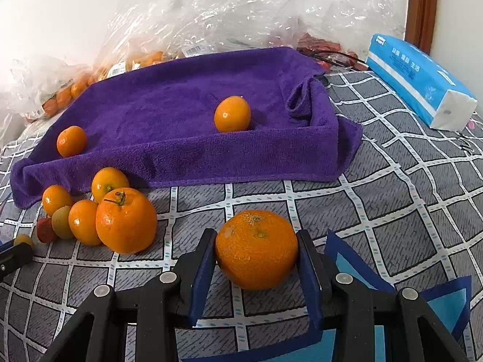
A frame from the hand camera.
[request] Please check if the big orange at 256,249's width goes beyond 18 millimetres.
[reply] Yes
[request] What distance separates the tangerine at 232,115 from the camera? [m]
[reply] 0.182 metres
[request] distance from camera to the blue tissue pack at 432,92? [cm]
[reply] 17.4 centimetres
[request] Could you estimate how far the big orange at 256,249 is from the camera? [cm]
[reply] 9.3 centimetres
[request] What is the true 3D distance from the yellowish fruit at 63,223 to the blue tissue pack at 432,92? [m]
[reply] 0.363 metres
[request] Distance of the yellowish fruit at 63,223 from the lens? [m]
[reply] 0.126 metres
